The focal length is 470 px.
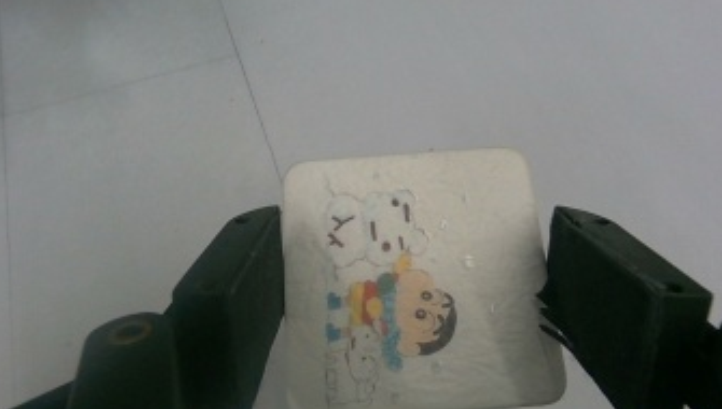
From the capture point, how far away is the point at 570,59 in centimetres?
19.5

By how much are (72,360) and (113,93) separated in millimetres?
103

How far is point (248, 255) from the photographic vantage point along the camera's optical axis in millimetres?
76

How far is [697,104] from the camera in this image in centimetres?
18.3

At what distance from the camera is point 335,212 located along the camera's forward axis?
0.294ft

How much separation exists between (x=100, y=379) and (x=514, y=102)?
0.554 ft

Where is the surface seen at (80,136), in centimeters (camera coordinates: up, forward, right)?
(2.5, 17.8, -10.5)

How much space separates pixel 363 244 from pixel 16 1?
0.221 m

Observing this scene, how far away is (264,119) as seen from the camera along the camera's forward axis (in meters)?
0.182

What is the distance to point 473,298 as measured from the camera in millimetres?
84

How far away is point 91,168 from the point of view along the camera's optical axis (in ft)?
0.564

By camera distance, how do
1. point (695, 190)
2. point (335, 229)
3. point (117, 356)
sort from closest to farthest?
1. point (117, 356)
2. point (335, 229)
3. point (695, 190)

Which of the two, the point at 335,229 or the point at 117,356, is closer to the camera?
the point at 117,356

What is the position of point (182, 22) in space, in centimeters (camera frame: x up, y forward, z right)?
(7.9, 20.6, -7.7)

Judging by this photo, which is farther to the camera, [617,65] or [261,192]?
[617,65]

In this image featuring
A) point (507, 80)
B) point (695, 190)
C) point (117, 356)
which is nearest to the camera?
point (117, 356)

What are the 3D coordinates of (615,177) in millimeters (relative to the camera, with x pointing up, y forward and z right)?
(10, 167, 93)

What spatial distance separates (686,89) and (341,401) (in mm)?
191

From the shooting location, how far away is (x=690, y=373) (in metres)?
0.063

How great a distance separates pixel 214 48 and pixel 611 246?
176mm

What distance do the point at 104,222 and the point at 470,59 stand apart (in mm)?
153

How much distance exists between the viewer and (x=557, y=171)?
0.169 metres

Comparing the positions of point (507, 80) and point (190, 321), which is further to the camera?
point (507, 80)
